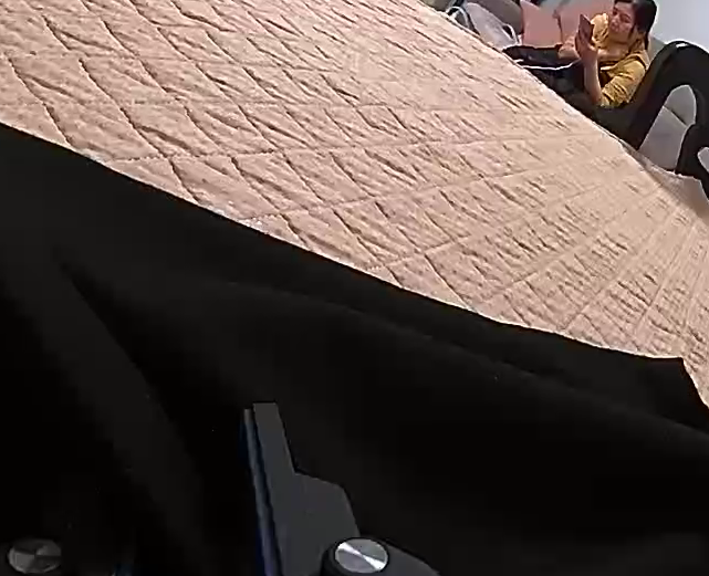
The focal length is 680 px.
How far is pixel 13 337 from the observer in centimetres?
10.5

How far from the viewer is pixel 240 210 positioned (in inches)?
8.09

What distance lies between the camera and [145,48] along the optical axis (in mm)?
246

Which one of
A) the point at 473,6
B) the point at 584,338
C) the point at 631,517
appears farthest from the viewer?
the point at 473,6

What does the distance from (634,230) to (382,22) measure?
251mm

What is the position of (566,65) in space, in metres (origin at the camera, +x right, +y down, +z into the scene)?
(0.826, -0.798, 2.371)

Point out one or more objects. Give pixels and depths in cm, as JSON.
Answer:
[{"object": "peach quilted table cover", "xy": [159, 61], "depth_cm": 24.4}]

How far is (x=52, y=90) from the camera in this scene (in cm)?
19.3

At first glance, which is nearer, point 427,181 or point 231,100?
point 231,100

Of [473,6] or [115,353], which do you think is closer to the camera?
[115,353]

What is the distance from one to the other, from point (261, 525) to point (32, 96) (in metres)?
0.16

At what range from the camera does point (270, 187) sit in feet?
0.74

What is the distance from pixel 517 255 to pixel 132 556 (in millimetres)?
263

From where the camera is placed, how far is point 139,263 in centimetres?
15.6

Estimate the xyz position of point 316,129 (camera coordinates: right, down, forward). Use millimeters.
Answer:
(-15, -66, 282)

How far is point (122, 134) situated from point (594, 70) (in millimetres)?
2438

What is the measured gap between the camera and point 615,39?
2344 mm

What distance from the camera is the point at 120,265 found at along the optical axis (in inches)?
5.84
